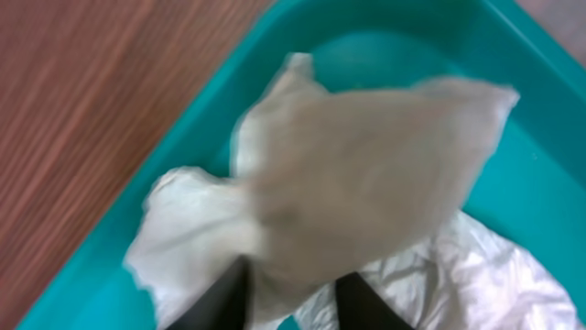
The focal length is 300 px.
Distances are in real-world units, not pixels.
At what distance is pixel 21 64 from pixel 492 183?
19.1 cm

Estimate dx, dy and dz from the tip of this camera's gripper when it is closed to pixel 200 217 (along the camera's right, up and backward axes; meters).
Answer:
(-0.033, 0.015, -0.014)

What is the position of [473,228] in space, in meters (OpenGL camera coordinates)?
(0.059, -0.021, -0.095)

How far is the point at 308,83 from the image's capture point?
0.326 ft

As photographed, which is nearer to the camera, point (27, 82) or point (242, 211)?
point (242, 211)

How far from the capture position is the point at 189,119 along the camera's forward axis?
3.83 inches

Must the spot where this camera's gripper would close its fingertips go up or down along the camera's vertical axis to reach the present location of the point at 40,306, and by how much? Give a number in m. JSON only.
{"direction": "down", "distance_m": 0.028}

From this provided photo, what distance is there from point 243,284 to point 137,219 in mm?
56

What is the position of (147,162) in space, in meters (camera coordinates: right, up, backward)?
(-0.050, 0.000, -0.104)

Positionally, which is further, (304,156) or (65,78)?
(65,78)

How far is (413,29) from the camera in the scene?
9.0 centimetres

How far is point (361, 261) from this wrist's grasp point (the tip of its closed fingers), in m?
0.024

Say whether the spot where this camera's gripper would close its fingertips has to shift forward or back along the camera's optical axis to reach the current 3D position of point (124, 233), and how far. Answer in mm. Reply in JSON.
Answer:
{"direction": "forward", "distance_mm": 22}

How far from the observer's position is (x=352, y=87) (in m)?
0.100

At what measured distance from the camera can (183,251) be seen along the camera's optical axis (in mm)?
111

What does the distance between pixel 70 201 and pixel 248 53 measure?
0.360ft

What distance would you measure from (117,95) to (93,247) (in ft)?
0.204

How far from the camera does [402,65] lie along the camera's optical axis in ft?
0.312

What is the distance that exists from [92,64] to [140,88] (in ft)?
0.079

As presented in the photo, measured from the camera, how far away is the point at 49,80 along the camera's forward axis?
12.5 cm

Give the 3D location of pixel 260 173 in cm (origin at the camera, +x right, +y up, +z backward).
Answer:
(-1.1, -0.3, -10.5)

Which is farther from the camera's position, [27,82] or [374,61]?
[27,82]

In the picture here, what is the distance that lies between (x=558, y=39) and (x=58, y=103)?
18.4 cm

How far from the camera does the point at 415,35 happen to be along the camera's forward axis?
91mm

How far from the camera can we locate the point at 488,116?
0.090 meters
